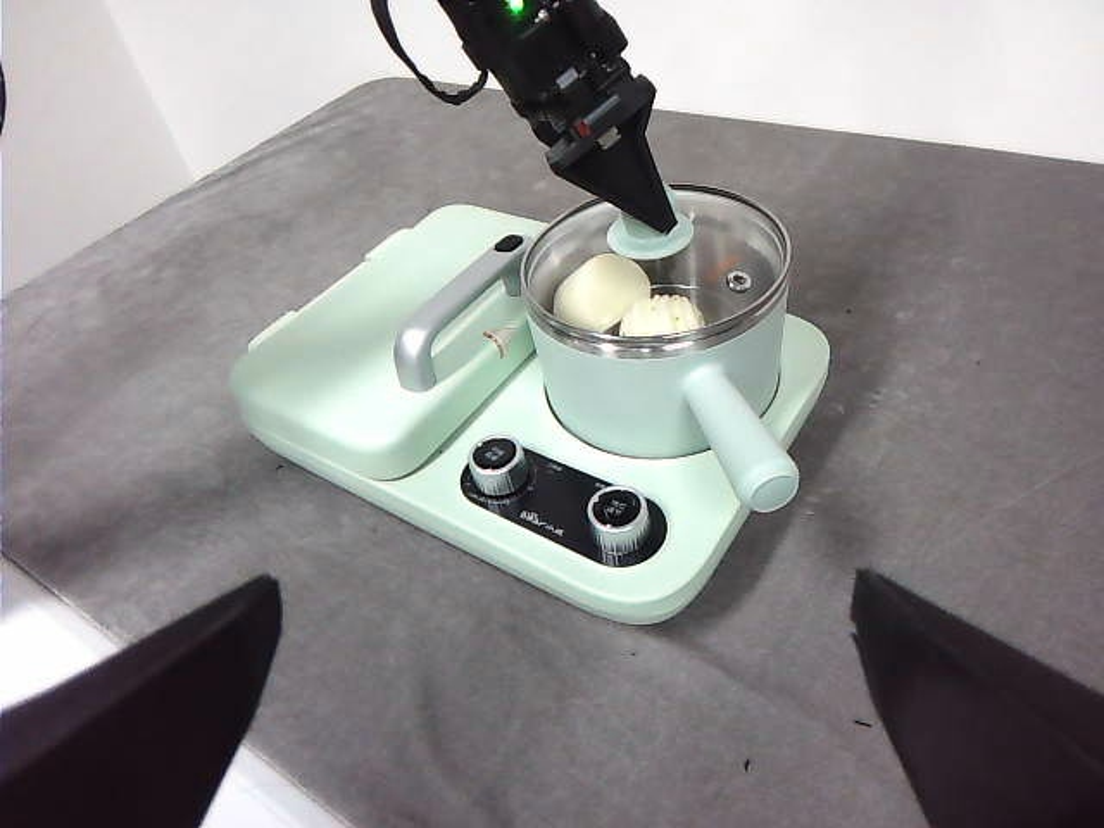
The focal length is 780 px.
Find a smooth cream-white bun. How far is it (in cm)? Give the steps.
Location: (592, 301)
Endpoints: (578, 269), (620, 316)
Size in pixels = sqrt((620 - 578)**2 + (316 - 269)**2) = 63 px
Actual size ~ 3.8 cm
Depth = focal length * actual size / size in pixels = 780 * 3.8 / 63 = 47.0 cm
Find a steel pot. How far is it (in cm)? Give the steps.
Location: (673, 395)
Endpoints: (537, 353), (780, 345)
Size in pixels = sqrt((780 - 537)**2 + (353 - 345)**2) = 243 px
Actual size ~ 14.0 cm
Depth = focal length * actual size / size in pixels = 780 * 14.0 / 243 = 44.9 cm
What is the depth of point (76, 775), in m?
0.079
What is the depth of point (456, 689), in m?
0.436
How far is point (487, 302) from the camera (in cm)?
51.4
